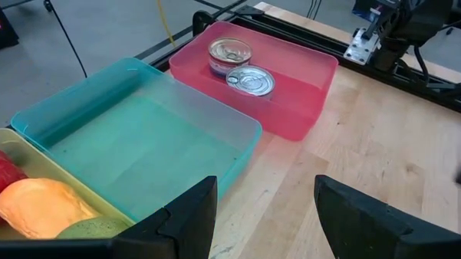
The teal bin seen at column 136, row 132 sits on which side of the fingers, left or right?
left
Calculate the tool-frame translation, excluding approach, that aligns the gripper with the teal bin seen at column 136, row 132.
Shift 17.3 centimeters left and 6.2 centimeters down.
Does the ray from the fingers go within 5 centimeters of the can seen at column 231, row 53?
No
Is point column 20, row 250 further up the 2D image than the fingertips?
No.
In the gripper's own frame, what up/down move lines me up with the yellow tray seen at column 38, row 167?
You'd move 6.8 centimeters down.
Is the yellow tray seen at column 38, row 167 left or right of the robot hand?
Hmm, left.
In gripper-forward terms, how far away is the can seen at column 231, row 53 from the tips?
40.2 centimeters more.
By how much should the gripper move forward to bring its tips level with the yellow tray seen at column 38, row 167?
It's 15.3 centimeters.
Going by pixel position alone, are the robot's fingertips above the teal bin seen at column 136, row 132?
No.
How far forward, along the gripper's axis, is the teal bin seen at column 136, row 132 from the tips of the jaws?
The teal bin seen at column 136, row 132 is 26.1 centimeters ahead.
